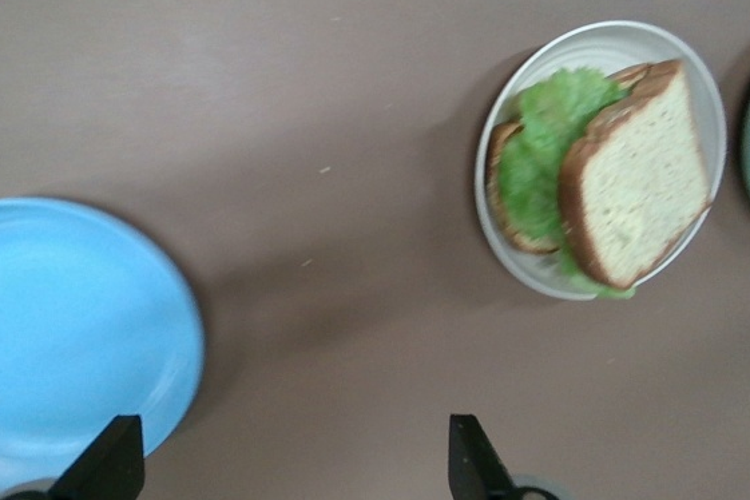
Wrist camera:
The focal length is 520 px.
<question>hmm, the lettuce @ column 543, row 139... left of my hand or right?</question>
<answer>right</answer>
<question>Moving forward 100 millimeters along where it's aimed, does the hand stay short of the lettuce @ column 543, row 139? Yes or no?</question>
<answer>yes</answer>
